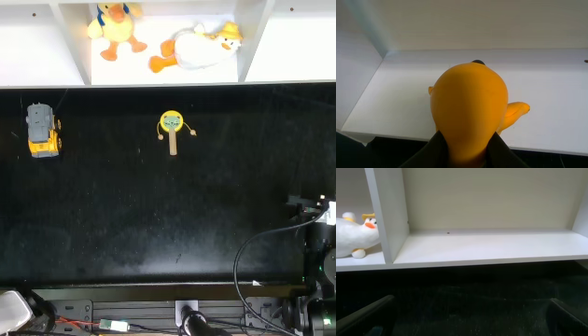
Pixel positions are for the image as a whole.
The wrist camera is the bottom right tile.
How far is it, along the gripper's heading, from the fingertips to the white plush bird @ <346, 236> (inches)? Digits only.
7.3
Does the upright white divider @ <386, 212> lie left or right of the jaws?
left
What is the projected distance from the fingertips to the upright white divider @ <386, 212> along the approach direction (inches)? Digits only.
8.0
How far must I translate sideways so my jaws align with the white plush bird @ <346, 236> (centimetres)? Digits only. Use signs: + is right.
-23.2
